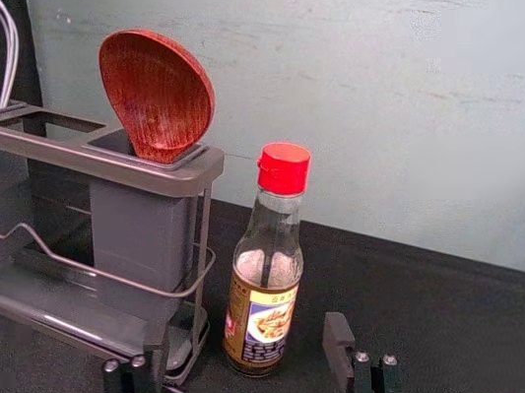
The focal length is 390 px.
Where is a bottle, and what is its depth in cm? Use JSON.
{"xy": [267, 273], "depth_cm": 24.4}
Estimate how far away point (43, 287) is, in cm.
33.1
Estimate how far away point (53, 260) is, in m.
0.352
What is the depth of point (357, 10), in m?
0.649
